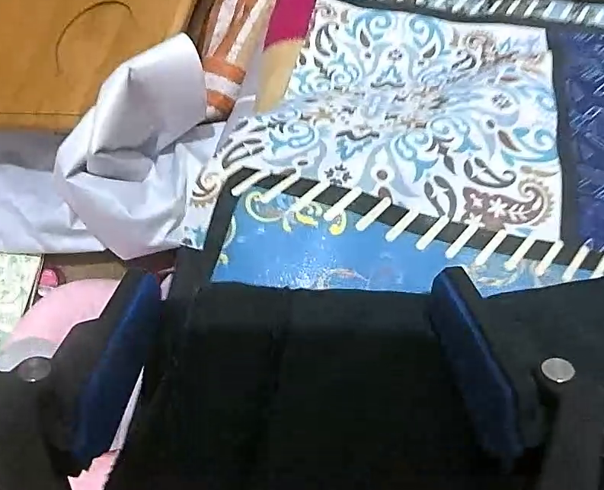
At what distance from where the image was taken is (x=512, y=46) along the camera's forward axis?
0.20 m

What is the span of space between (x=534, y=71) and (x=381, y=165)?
3.64 inches

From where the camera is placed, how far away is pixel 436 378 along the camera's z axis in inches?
4.27

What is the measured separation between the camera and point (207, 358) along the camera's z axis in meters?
0.11

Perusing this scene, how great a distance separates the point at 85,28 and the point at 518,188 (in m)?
0.32

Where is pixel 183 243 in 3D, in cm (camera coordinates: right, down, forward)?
(-3.8, 0.0, 14.6)

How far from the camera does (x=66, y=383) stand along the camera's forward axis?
2.85 inches

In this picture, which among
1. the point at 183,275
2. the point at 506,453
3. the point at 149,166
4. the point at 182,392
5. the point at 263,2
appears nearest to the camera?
the point at 506,453

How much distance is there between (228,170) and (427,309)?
7.9cm

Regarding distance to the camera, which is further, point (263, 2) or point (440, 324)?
point (263, 2)

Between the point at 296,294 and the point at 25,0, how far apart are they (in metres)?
0.38

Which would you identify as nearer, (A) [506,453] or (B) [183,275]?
(A) [506,453]

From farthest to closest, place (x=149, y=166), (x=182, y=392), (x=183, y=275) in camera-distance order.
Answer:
(x=149, y=166)
(x=183, y=275)
(x=182, y=392)

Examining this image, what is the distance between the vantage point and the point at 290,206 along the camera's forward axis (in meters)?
0.14

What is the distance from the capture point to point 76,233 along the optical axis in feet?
1.08

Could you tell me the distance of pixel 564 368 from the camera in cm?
7.6

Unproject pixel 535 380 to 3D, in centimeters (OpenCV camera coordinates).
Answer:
(4.2, 2.6, 7.6)

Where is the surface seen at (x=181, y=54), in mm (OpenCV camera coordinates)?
(-66, -102, 234)

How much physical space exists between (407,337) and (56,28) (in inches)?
13.61

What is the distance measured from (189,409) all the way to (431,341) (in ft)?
0.20

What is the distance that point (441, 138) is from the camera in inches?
6.15

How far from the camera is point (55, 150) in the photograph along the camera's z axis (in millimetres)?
344

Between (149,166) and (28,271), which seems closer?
(149,166)
